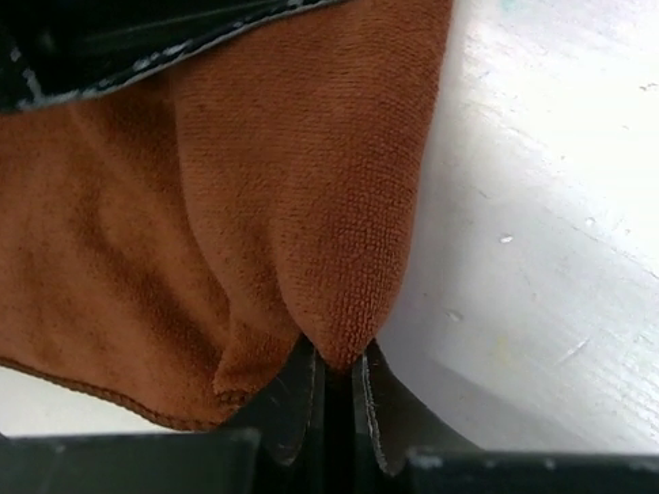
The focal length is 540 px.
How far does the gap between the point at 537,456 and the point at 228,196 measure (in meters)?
0.12

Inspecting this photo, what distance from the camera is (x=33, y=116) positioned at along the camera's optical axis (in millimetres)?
178

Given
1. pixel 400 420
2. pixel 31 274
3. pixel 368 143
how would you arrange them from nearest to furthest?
pixel 400 420 → pixel 368 143 → pixel 31 274

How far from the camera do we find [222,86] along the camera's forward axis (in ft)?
0.45

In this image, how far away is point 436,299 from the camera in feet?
0.48

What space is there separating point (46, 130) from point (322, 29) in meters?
0.10

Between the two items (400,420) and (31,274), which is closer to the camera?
(400,420)

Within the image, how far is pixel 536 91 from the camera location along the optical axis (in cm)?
13.4

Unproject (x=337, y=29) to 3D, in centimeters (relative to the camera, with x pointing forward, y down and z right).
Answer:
(13.1, -5.2, 0.2)

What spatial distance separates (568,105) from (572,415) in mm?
80

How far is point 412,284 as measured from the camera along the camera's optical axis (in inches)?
5.91

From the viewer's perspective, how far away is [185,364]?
0.16 metres

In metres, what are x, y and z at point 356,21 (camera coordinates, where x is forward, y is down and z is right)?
(0.130, -0.054, 0.007)

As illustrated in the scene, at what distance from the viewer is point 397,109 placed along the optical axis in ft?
0.42

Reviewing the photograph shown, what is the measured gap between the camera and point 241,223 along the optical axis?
136 millimetres

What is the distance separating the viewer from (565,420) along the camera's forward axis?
0.449ft

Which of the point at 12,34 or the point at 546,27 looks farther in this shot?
the point at 546,27

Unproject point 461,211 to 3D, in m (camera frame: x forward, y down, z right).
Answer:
(0.143, -0.010, 0.035)

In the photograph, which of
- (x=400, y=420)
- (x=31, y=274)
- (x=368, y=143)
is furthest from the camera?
(x=31, y=274)

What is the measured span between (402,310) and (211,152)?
6.7cm

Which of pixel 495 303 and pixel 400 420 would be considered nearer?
pixel 400 420
